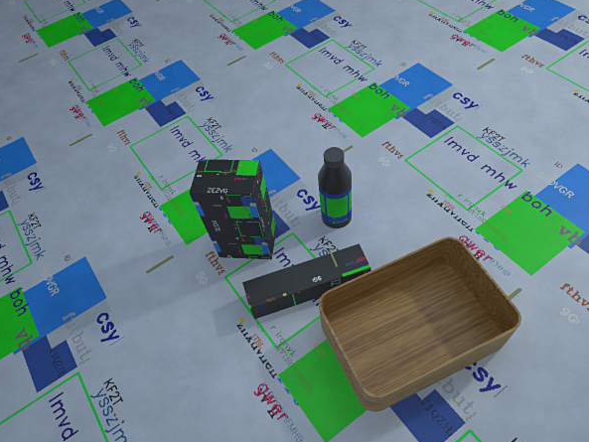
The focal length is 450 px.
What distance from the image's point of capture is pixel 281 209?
0.800 meters

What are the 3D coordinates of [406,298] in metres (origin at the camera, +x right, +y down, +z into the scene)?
(0.169, 0.117, 0.672)

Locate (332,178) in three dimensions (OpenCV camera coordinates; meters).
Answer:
(0.056, -0.063, 0.670)

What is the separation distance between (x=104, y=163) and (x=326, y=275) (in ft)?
1.756

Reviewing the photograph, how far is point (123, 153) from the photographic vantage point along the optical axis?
3.042ft

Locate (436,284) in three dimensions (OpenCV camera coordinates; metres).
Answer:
(0.217, 0.097, 0.680)

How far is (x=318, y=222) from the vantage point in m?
0.774

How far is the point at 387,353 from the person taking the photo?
0.626 metres

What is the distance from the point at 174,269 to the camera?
2.459ft

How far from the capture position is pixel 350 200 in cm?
72.1

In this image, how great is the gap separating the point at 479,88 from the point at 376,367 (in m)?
0.624

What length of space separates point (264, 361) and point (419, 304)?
0.243 meters

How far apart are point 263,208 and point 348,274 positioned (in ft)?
0.524

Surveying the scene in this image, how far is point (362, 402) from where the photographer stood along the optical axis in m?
0.581

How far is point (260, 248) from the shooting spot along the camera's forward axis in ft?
2.347

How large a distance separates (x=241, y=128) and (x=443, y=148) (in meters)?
0.401

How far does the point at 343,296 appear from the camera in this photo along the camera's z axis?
2.108ft
